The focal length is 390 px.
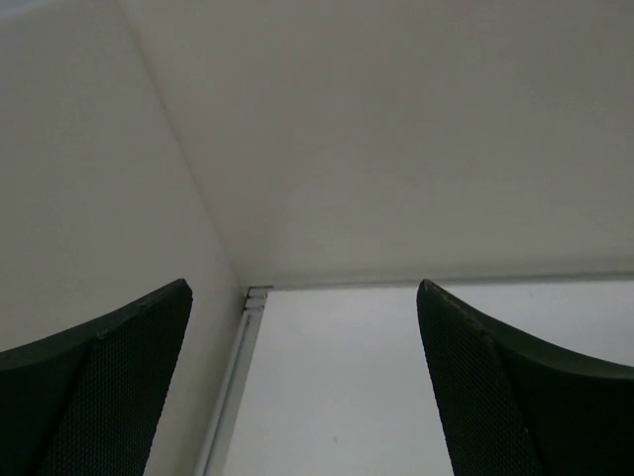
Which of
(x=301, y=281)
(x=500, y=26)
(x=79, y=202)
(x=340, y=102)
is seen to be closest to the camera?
(x=79, y=202)

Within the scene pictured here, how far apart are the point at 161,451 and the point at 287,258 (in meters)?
0.363

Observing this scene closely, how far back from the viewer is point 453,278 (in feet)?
2.389

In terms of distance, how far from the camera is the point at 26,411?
0.215 ft

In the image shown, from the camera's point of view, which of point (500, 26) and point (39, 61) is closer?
point (39, 61)

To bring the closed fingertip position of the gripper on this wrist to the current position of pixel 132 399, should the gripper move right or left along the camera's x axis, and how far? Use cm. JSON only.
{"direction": "left", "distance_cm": 4.3}

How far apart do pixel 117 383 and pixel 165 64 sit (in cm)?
50.0

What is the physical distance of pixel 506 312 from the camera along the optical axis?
65.5cm

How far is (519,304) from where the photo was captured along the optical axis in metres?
0.663

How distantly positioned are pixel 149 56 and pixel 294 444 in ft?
1.821

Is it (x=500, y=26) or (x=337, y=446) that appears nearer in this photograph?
(x=500, y=26)

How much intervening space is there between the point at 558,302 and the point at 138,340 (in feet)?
2.353

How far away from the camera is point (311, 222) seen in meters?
0.663

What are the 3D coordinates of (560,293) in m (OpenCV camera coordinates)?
(0.421, 0.089, 0.667)

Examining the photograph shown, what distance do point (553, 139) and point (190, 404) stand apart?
0.639 meters

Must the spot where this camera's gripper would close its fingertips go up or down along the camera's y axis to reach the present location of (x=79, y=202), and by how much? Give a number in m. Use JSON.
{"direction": "up", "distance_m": 0.055}

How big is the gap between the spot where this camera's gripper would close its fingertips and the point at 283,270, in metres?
0.607

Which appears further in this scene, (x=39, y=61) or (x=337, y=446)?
(x=337, y=446)

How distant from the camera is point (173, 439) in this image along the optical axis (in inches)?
20.97

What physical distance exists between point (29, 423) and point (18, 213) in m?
0.323

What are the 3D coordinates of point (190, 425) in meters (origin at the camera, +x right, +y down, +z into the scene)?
(-0.189, 0.275, 0.577)

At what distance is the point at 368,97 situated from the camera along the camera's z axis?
50.3cm

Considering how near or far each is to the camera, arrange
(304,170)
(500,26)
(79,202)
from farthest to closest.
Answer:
(304,170)
(500,26)
(79,202)

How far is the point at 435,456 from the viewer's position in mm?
506

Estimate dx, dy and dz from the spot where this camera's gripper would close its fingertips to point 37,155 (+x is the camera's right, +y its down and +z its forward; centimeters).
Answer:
(-23.8, -9.2, 18.6)

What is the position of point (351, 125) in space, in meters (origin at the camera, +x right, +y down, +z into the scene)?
(0.047, -0.159, 0.533)

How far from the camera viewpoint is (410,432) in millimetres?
533
